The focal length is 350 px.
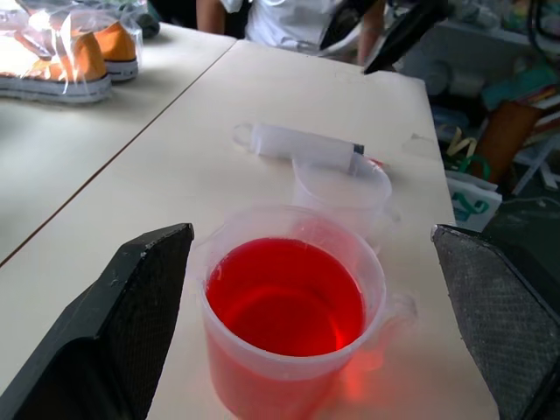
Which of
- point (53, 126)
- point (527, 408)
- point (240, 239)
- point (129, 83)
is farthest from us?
point (129, 83)

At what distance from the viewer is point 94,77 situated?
1.359 ft

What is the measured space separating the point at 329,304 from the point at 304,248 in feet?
0.142

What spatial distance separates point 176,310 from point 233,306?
13.4 centimetres

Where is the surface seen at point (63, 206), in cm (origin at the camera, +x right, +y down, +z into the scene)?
(-19.0, -0.4, 30.3)

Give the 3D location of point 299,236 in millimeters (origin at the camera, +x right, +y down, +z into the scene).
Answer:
(13, 15, 209)

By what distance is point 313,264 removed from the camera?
21.3 cm

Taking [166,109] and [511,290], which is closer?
[511,290]

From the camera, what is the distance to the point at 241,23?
1.029 m

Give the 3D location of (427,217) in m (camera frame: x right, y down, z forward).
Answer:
(0.159, 0.006, 0.368)

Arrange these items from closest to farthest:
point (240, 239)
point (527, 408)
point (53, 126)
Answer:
point (527, 408)
point (240, 239)
point (53, 126)

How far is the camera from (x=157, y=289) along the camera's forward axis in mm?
75

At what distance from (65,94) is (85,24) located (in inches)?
3.91

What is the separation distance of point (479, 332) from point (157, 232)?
80 mm

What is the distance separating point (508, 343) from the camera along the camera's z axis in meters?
0.067

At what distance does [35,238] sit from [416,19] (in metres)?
0.333

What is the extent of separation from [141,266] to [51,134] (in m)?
0.394

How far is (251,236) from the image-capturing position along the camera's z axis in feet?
0.660

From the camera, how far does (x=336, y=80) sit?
24.29 inches

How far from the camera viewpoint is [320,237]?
0.205 meters

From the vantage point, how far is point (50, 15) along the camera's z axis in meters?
0.409

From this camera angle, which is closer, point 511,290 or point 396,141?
point 511,290

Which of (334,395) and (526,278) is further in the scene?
(334,395)
